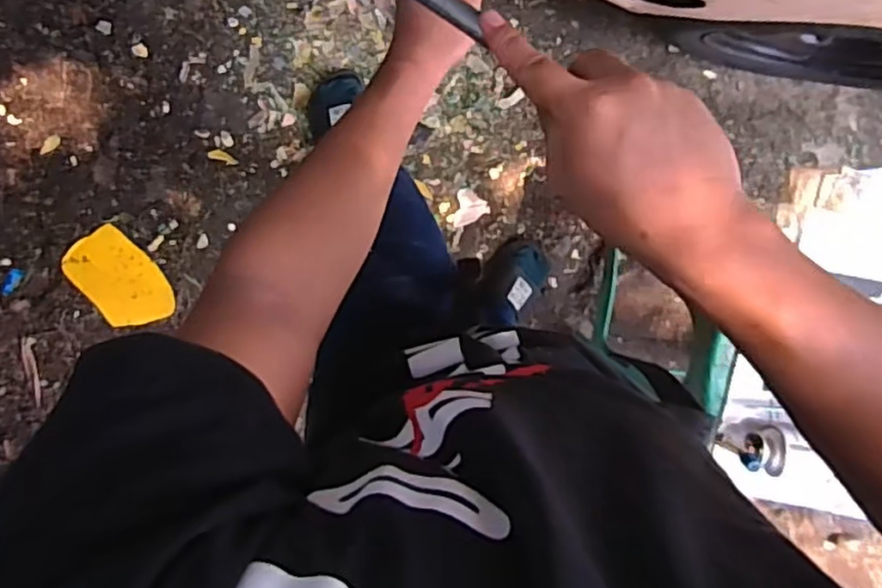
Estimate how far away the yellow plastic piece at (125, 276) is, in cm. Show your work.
Opposite edges: (81, 238), (159, 321)
True size: about 22.7 cm
Size in the image = sqrt((159 - 81)^2 + (321 - 238)^2) = 114 px
Focal length: about 680 px
Distance from the camera = focal length * true size / size in the image = 680 * 22.7 / 114 = 135.4 cm
